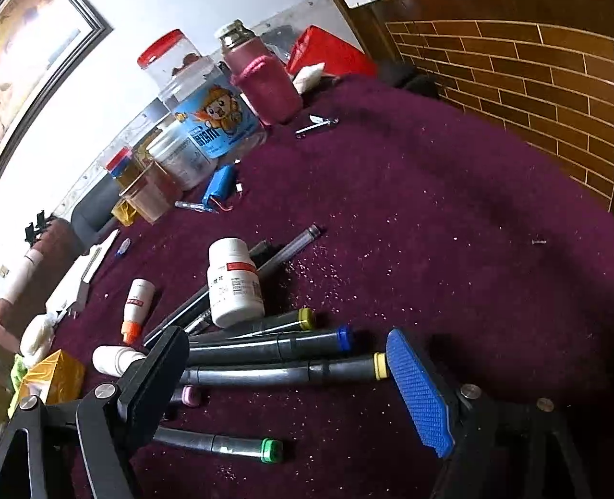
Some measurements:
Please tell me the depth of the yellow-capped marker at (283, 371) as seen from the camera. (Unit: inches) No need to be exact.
About 5 inches
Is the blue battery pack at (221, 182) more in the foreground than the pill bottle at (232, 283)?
Nope
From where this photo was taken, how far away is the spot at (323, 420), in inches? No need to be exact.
About 5 inches
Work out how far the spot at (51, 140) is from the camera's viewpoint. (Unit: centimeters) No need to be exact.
About 125 centimeters
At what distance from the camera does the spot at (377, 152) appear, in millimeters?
About 251 millimeters
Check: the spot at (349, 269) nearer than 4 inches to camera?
Nope
